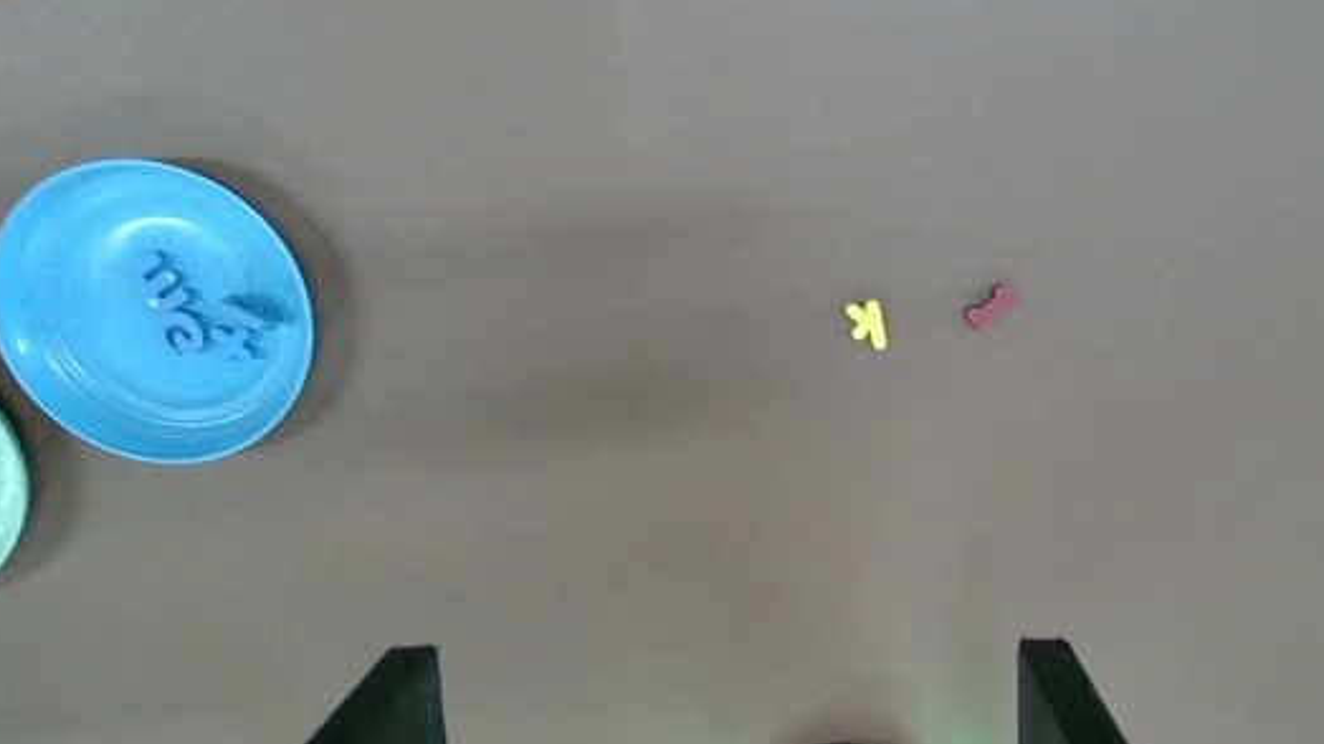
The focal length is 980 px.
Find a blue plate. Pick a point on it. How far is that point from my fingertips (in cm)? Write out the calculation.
Where the fingertips would meet: pixel (730, 659), depth ≈ 16.4 cm
Blue plate: pixel (82, 236), depth ≈ 61.2 cm
Ahead = object depth − fingertip depth = 61.2 − 16.4 = 44.8 cm
Right of the fingertips ≈ -43.9 cm
Down from the fingertips ≈ -10.2 cm
Straight-line distance = √(ahead² + right² + down²) = √(44.8² + (-43.9)² + (-10.2)²) = 63.5 cm
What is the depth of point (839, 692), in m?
0.721
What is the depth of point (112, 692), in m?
0.706
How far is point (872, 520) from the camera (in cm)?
68.6
